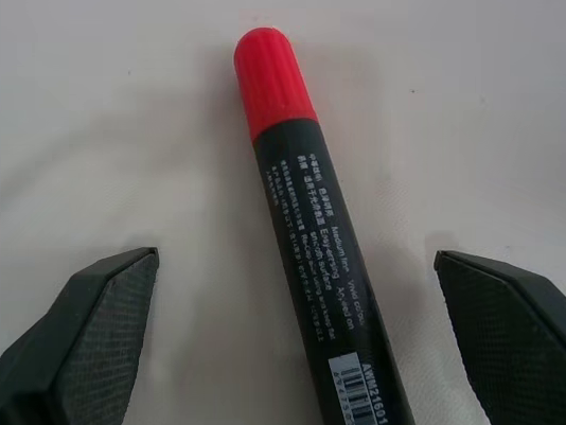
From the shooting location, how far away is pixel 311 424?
0.300ft

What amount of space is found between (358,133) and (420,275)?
0.041m

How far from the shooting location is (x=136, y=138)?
11.4 centimetres

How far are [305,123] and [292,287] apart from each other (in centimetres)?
3.9

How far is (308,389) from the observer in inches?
3.70

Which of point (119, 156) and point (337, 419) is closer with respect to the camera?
point (337, 419)

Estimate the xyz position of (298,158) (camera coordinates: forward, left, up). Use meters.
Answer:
(0.096, -0.003, 0.012)

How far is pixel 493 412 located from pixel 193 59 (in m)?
0.114

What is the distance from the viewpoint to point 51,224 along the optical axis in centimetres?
10.5

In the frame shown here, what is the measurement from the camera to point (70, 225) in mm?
106

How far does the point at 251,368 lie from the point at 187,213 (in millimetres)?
42

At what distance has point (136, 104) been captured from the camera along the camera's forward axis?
0.384ft

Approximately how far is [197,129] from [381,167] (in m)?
0.051

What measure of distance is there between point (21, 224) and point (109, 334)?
0.053 m

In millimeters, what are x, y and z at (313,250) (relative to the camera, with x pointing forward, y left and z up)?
(89, -6, -8)

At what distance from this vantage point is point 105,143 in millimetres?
113

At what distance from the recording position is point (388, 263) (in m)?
0.104

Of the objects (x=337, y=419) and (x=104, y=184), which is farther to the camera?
(x=104, y=184)

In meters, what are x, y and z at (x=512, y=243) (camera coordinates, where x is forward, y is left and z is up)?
(0.107, -0.058, -0.008)

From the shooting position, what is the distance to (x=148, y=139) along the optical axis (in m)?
0.114

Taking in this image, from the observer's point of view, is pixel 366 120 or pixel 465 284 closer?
pixel 465 284
